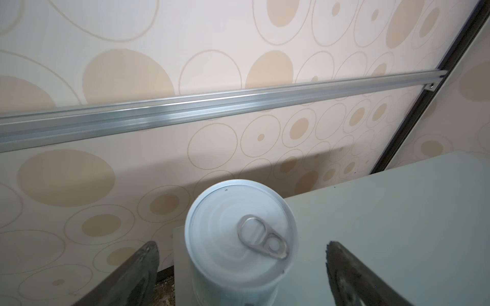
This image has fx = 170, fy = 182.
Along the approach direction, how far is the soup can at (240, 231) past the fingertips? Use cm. approx. 1.6cm
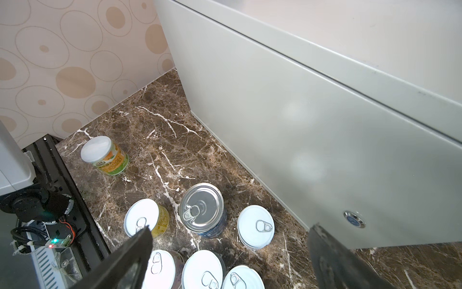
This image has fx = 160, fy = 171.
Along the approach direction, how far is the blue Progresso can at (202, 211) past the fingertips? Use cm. approx. 15.7cm
